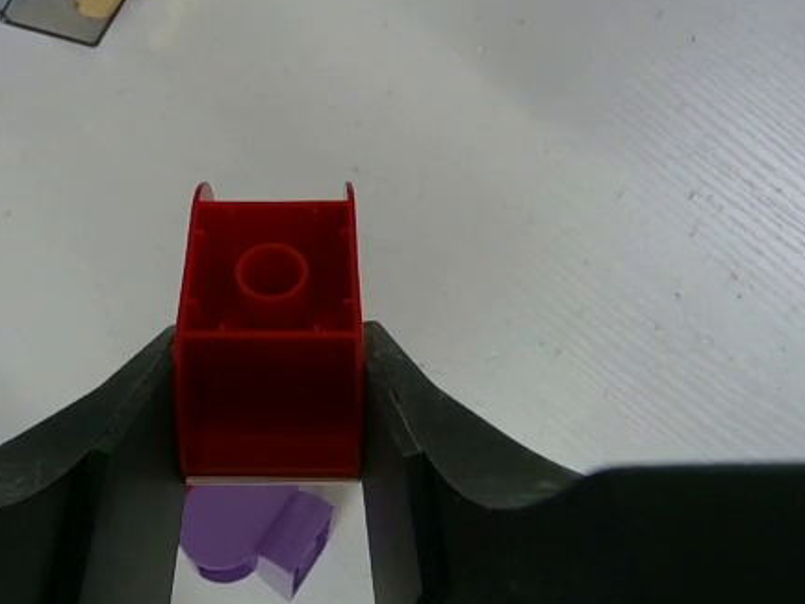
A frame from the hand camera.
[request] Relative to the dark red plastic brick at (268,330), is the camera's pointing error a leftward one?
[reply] no
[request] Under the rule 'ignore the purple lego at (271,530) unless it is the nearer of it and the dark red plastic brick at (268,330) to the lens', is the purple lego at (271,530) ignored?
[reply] yes
